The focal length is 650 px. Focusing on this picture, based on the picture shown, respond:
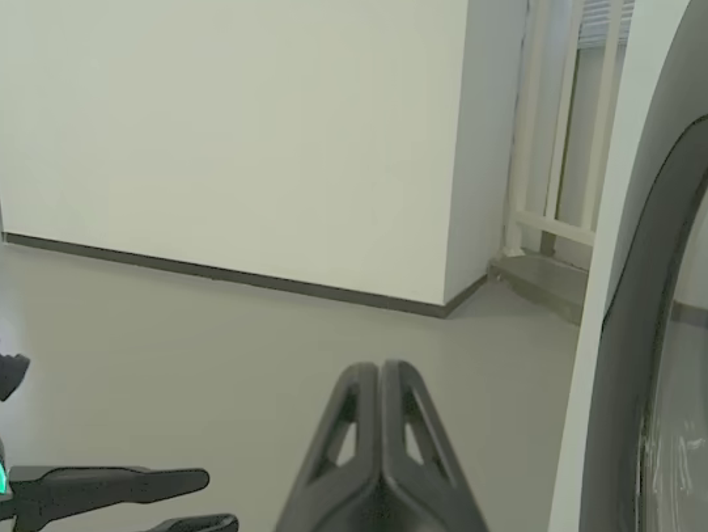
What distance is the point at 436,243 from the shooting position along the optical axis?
169.1cm

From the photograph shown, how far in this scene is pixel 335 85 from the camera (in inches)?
63.70

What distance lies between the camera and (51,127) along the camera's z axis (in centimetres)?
206.1

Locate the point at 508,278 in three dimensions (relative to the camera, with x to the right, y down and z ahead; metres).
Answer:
(0.457, 0.036, 1.900)

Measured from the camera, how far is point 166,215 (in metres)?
1.976

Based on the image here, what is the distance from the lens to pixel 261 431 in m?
1.169

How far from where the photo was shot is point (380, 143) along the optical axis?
163.0 cm

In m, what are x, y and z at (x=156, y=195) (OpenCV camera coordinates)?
(-0.598, -0.213, 1.961)

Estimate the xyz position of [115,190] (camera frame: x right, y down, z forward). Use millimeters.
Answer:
(-743, -236, 2020)

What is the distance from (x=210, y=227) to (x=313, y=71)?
57.6 cm

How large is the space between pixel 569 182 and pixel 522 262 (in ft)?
0.888

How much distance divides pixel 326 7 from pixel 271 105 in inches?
11.37

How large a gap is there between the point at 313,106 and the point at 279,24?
22.1 cm

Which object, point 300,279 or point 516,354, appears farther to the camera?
point 300,279

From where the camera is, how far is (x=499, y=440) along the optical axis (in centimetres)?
113.6

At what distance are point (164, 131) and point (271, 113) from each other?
0.371m

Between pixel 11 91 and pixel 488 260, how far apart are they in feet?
5.287

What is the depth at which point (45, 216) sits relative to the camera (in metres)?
2.164

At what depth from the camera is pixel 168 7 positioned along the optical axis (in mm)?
1759
